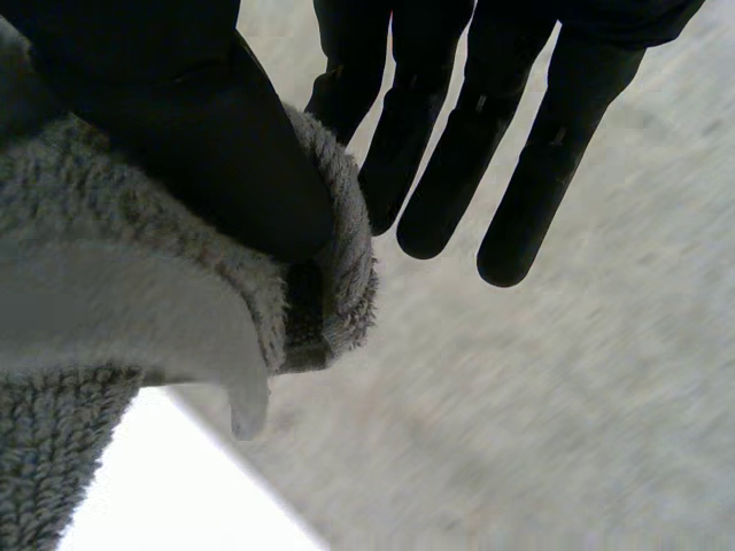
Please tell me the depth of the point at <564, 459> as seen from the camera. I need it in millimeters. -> In camera coordinates, the point at <564, 459> has a depth of 445 mm.
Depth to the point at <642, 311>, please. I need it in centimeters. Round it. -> Looking through the camera, the point at <642, 311> is about 45 cm away.
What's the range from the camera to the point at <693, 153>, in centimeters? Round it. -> The point at <693, 153> appears at a camera distance of 46 cm.
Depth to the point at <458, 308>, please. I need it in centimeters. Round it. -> The camera is separated from the point at <458, 308> by 48 cm.
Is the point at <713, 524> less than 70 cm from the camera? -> Yes
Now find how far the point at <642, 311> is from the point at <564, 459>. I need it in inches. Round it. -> The distance of the point at <564, 459> from the point at <642, 311> is about 7 in.
